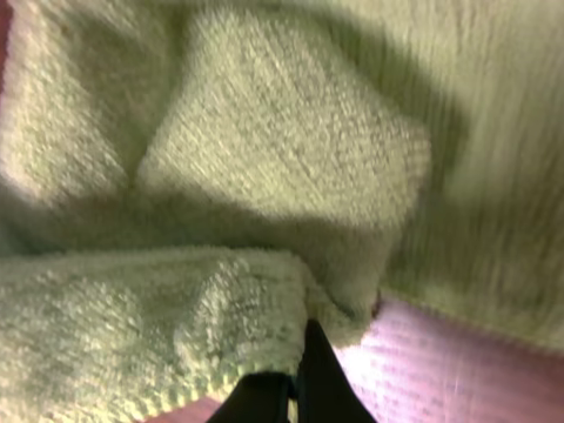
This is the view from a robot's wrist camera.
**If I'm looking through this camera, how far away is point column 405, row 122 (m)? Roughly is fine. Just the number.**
0.11

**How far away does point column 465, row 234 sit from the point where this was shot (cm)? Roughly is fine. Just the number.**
11

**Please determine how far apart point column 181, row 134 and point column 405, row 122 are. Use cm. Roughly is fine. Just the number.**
8

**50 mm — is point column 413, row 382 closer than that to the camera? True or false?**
False.

